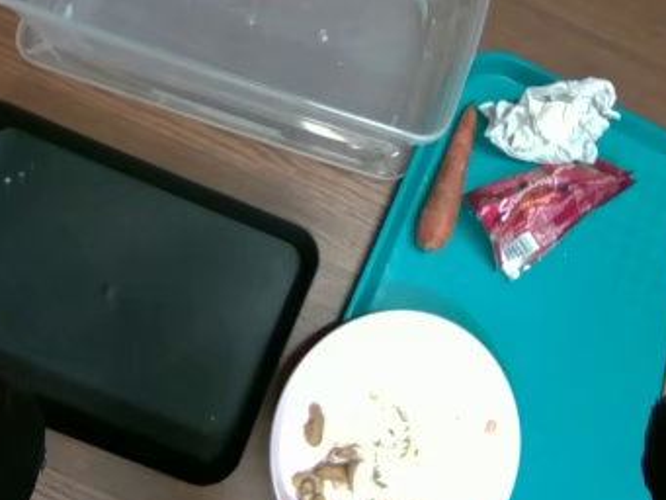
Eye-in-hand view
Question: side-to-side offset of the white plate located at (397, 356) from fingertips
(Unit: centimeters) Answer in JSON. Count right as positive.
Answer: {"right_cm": 3.8}

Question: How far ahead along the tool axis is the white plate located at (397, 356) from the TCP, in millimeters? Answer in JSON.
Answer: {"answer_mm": 306}

